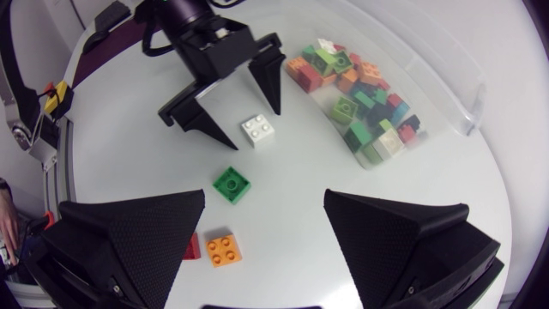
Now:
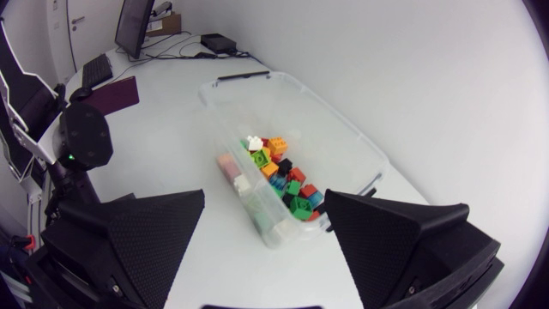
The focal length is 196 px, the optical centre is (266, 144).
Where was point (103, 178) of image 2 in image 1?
[134, 110]
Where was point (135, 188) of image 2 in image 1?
hidden
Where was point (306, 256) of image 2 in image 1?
[400, 178]
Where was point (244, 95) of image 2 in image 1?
out of view
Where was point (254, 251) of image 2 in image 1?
[348, 172]
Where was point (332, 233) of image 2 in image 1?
[418, 152]
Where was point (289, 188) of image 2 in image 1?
[376, 96]
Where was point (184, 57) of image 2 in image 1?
out of view
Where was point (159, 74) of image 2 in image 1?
out of view
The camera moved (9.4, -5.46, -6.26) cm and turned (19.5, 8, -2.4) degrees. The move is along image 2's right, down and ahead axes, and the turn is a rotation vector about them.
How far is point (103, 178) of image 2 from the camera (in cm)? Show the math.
In image 1: (134, 110)
Lens distortion: too large to triangulate
Depth by eye ≈ 32.1 cm
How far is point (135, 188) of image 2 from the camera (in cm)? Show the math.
In image 1: hidden, so can't triangulate
Depth by eye ≈ 32.9 cm
